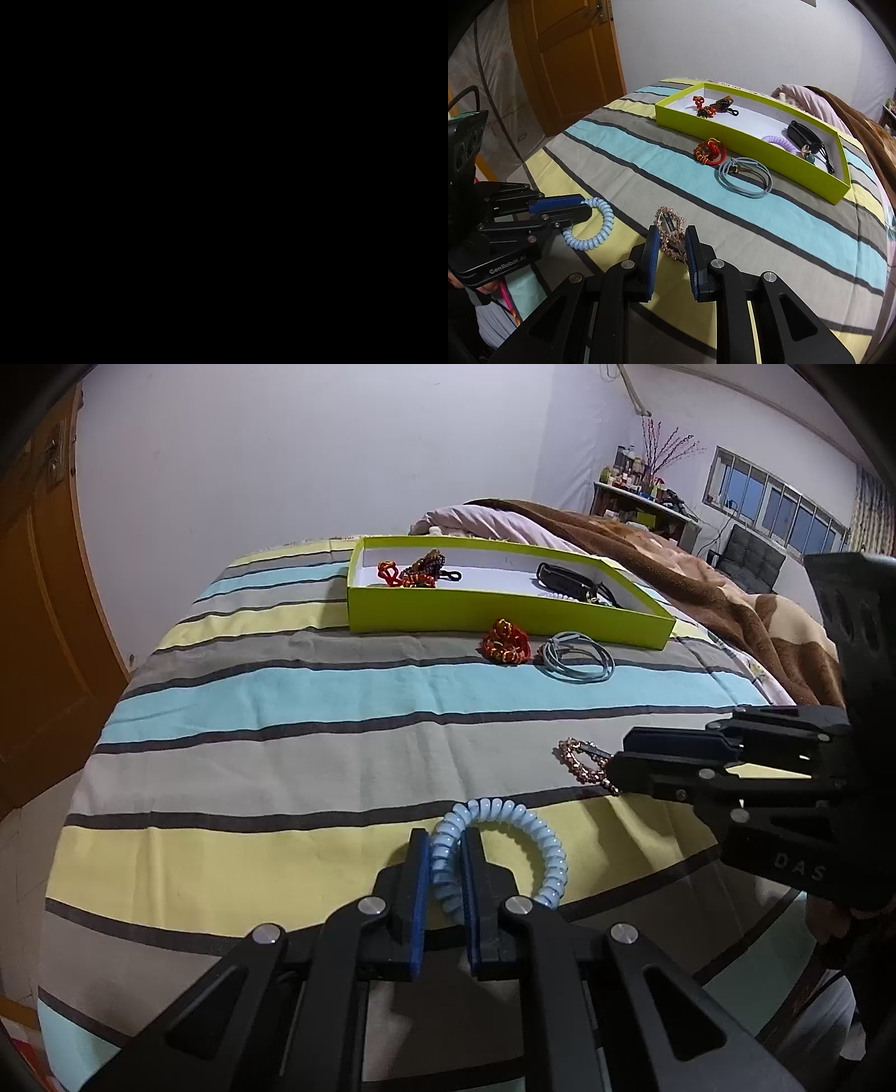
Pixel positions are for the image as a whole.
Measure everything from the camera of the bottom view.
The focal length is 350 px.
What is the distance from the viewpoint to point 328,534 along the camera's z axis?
3.479 feet

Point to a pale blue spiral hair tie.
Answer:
[540,839]

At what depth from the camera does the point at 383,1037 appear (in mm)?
76

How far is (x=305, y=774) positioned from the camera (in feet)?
0.461

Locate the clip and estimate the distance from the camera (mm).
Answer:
(580, 759), 161 mm

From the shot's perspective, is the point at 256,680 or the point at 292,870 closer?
the point at 292,870

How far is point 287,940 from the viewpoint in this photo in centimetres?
6.4

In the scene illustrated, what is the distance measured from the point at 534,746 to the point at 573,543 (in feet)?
2.116

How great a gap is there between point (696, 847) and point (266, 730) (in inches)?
8.67

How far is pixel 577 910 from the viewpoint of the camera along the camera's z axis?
4.33 inches

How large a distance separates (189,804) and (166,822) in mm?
14

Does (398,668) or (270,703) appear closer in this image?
(270,703)

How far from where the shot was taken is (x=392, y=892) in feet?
0.284

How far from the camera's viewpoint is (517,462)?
1.263 metres

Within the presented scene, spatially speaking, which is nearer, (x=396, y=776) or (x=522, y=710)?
(x=396, y=776)

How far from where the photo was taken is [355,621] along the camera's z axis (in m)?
0.212

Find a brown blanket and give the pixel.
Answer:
(699, 576)

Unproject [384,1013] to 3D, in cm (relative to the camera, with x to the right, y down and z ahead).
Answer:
(-1.7, 8.1, 8.1)

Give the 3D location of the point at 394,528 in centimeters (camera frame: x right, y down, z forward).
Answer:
(-19.7, -91.5, 120.7)

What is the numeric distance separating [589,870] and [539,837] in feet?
0.083
